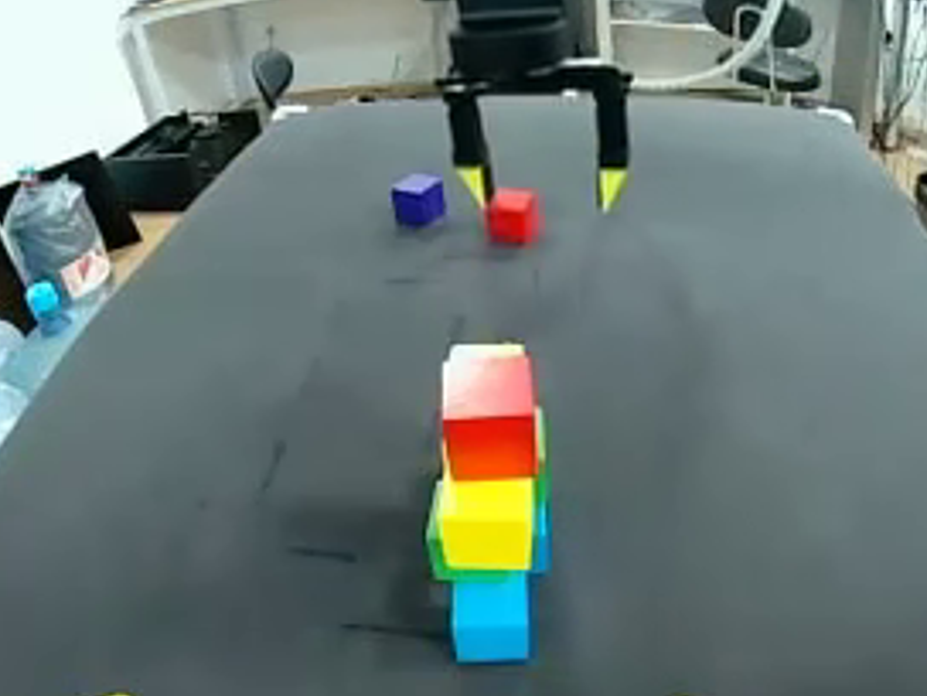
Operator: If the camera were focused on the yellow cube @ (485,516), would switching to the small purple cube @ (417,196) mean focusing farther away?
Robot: yes
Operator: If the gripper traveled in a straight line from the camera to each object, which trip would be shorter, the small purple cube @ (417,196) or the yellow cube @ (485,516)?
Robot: the yellow cube
